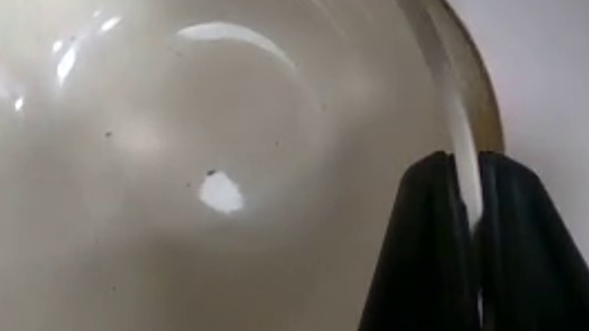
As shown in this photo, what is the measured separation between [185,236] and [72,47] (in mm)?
52

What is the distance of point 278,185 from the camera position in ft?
0.58

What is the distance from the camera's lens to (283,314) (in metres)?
0.17

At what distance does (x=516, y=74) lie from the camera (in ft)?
0.63

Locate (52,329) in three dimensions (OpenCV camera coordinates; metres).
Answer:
(-0.055, 0.038, 0.179)

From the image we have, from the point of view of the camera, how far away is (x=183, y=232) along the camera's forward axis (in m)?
0.19

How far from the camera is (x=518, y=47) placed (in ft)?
0.63

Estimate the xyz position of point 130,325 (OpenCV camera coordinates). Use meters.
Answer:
(-0.038, 0.038, 0.182)

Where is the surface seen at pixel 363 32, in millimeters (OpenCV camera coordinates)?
(15, -27, 152)

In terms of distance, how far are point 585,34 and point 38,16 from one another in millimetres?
134

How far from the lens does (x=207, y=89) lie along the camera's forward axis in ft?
0.59

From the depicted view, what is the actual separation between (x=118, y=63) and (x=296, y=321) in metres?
0.07

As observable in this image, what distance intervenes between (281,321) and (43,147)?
70mm

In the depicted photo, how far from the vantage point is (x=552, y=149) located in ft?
0.61

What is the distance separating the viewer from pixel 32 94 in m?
0.18

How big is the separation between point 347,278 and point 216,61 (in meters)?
0.06

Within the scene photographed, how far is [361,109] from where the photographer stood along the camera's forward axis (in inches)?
6.26
